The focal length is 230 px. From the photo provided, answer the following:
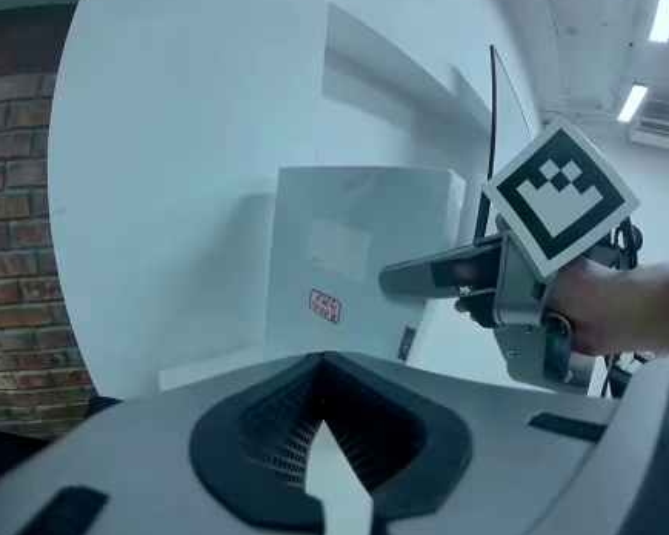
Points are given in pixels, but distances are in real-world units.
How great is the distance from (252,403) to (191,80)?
37.9 cm

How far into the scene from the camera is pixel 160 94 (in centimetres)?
20.7

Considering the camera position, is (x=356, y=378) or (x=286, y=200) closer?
(x=356, y=378)

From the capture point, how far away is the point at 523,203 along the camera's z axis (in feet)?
0.35

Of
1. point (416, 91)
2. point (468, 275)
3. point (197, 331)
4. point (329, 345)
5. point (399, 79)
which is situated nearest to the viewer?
point (468, 275)

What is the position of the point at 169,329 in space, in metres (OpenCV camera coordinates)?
(-0.259, 0.105, 0.315)

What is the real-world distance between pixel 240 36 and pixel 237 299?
43.3cm

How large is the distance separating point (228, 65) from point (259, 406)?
0.41 meters

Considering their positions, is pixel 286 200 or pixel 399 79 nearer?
pixel 286 200

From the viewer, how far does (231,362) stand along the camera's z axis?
0.37m

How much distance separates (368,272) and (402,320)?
55mm

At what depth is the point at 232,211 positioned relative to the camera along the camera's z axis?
32.8cm

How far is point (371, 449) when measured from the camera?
0.262ft

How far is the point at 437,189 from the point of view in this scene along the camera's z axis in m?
0.18

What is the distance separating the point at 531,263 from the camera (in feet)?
0.36

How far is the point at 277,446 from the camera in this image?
75 mm

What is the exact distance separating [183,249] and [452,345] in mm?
588

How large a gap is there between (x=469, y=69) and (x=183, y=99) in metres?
1.18

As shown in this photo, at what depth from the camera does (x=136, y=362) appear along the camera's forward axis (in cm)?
29.0

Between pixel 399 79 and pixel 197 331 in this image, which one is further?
pixel 399 79

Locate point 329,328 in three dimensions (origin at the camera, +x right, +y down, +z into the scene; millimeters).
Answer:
(-5, 70, 263)

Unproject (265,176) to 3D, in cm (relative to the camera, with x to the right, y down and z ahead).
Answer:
(-11.1, -14.7, 34.2)

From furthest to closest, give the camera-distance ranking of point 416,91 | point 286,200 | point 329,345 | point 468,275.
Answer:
point 416,91 > point 286,200 > point 329,345 > point 468,275
